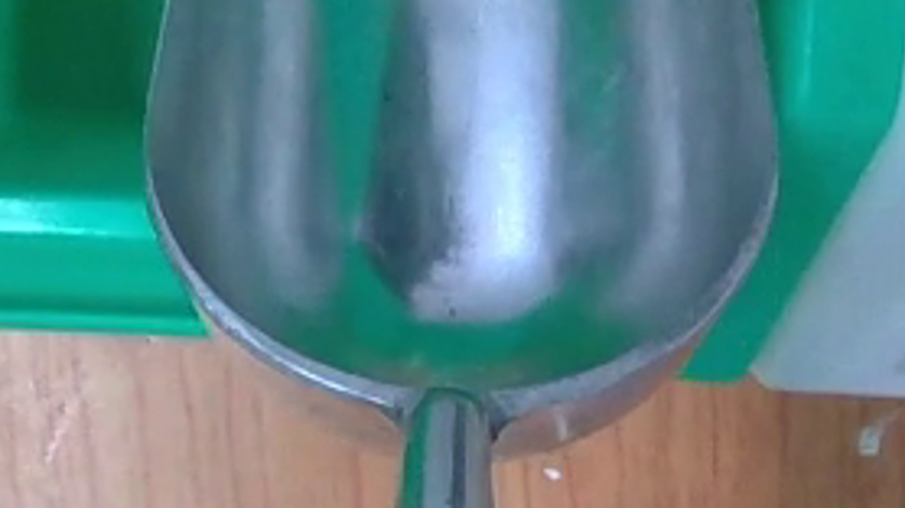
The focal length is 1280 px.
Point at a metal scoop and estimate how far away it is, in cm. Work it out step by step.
Pixel: (457, 141)
Edge pixels: (234, 335), (752, 254)
Size in pixels = sqrt((752 - 234)^2 + (335 - 254)^2) = 524 px
Physical size ≈ 4.5 cm
Distance from the camera = focal length * physical size / size in pixels = 1280 * 4.5 / 524 = 11.0 cm
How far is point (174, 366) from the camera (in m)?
0.20
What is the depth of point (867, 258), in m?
0.13
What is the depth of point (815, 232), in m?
0.13
